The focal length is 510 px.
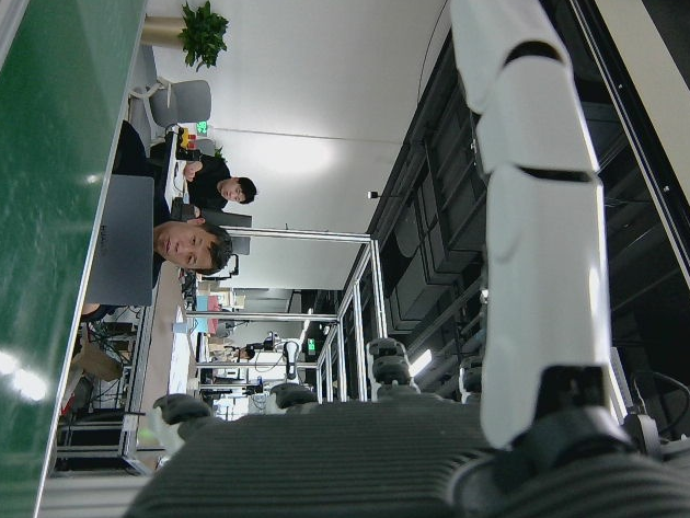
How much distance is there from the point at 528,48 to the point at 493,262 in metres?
0.089

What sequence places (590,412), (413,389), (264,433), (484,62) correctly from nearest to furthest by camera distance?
(590,412) → (264,433) → (484,62) → (413,389)

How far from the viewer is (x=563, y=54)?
158 mm

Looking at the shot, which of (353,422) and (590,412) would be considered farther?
(353,422)

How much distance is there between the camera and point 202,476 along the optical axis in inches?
3.79

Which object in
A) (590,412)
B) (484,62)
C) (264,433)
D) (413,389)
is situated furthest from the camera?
(413,389)

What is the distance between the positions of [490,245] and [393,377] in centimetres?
10.2

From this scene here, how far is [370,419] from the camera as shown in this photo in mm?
114

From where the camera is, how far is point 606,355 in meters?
0.084

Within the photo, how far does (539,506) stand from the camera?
3.21 inches

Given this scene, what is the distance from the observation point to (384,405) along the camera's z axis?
0.397 ft

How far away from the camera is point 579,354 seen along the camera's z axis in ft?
0.297

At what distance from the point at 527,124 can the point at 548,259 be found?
0.056 m

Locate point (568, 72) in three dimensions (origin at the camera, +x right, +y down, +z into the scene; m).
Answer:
(0.066, -0.055, 0.149)

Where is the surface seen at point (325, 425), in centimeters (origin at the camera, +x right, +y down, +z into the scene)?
(-0.4, 3.7, 11.2)

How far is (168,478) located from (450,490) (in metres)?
0.053

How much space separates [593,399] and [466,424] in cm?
3.0

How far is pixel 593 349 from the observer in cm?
9.1

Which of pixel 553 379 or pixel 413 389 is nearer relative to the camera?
pixel 553 379

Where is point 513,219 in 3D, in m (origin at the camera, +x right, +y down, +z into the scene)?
(0.034, -0.008, 0.103)

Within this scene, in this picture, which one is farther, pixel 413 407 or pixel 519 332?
pixel 413 407

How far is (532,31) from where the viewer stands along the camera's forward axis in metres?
0.159
